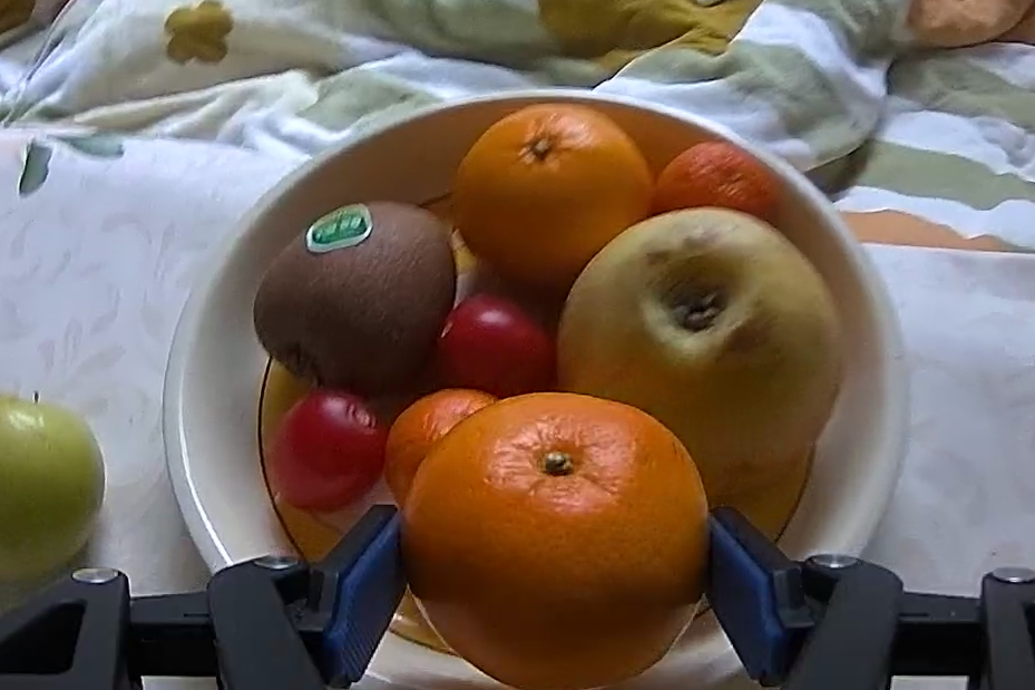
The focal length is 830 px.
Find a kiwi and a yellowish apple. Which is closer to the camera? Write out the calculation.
Kiwi: at (354, 301), depth ~ 21.0 cm
Yellowish apple: at (701, 321), depth ~ 18.1 cm
Compare the depths: 18.1 < 21.0
Closer: yellowish apple
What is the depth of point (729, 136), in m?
0.254
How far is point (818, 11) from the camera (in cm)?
57.3
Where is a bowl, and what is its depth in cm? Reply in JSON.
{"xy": [410, 161], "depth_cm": 26.8}
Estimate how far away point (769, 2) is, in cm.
59.1
